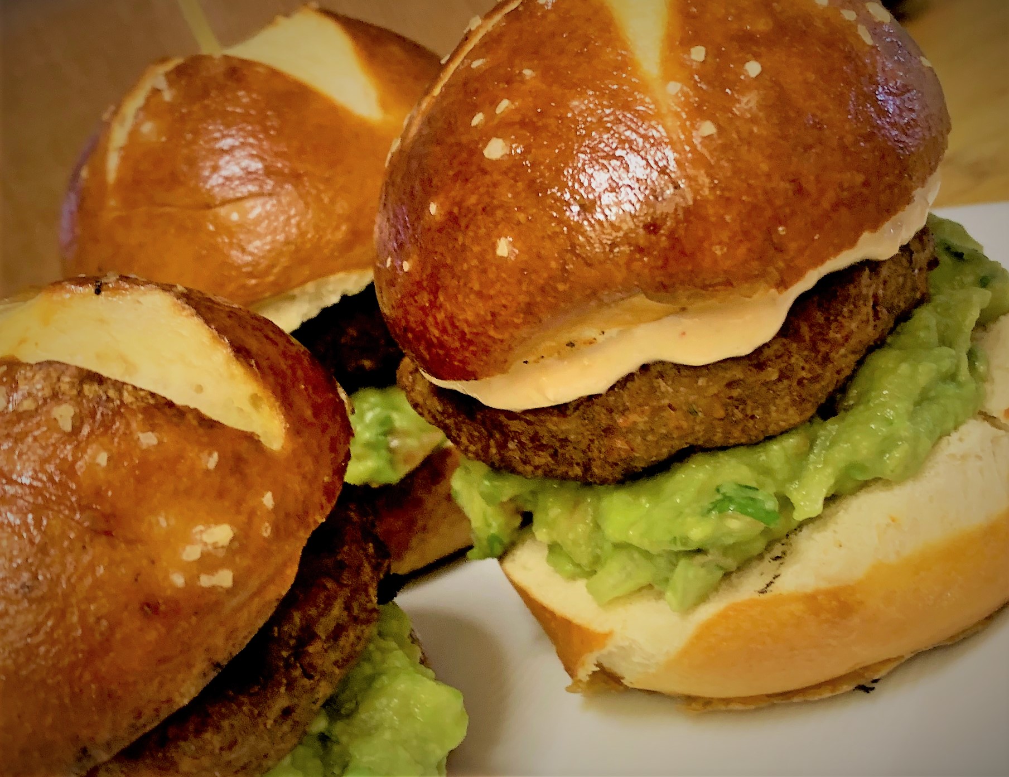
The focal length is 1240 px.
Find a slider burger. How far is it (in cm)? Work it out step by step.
Location: (279, 225)
Edge pixels: (199, 56), (441, 556)
Apparent size = sqrt((441 - 199)^2 + (556 - 56)^2) = 555 px
Physical size: about 9.4 cm
Distance from the camera = focal length * physical size / apparent size = 1240 * 9.4 / 555 = 21.0 cm
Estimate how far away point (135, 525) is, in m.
0.14
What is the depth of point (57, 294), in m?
0.16
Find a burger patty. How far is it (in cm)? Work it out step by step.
Location: (693, 394)
Edge pixels: (463, 454), (923, 297)
Apparent size = sqrt((923 - 463)^2 + (454 - 297)^2) = 486 px
Physical size: about 6.2 cm
Distance from the camera = focal length * physical size / apparent size = 1240 * 6.2 / 486 = 15.8 cm
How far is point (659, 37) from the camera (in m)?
0.15
